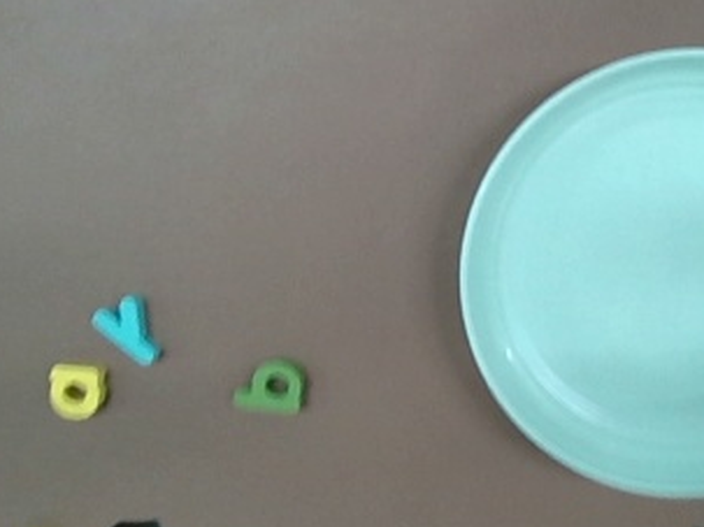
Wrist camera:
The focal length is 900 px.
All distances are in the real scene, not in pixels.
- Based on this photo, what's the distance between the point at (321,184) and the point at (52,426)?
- 18.8 centimetres.
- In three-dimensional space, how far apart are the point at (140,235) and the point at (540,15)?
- 21.6 centimetres.
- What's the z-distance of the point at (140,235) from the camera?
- 45.1 centimetres.
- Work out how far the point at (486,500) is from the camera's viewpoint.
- 44.2 centimetres.
